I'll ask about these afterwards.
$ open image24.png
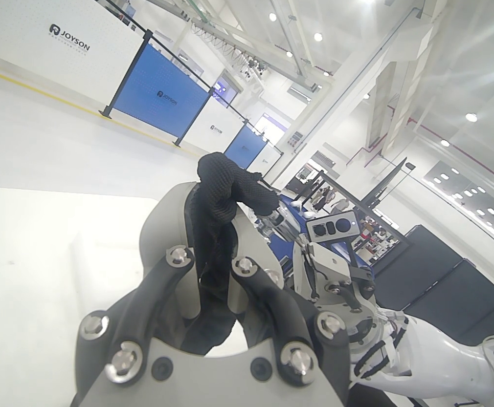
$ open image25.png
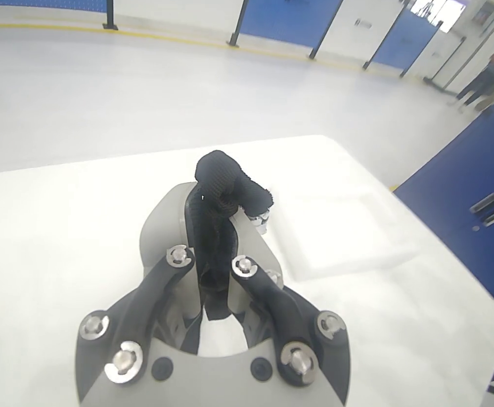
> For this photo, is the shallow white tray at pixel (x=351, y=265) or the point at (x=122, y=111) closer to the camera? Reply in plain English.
It looks like the shallow white tray at pixel (x=351, y=265) is nearer.
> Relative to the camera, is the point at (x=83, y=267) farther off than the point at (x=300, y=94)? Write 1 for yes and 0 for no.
0
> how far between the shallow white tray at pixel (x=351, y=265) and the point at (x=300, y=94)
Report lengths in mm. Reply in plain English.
About 2744 millimeters apart.
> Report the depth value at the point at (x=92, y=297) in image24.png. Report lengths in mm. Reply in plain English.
That's 317 millimeters.
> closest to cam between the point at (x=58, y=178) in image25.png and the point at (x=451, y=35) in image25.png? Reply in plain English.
Going with the point at (x=58, y=178) in image25.png.
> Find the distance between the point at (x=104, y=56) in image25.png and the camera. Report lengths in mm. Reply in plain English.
It's 1891 millimeters away.
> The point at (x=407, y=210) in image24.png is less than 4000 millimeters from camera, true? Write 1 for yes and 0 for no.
0
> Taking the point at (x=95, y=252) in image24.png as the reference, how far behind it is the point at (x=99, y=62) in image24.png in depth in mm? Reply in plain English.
Around 2231 millimeters deeper.
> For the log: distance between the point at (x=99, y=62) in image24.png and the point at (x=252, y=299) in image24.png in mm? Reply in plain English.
It's about 3548 millimeters.
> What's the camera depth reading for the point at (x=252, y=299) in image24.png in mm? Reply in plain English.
About 91 millimeters.
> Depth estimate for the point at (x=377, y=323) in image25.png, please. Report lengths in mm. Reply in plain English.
It's roughly 361 millimeters from the lens.
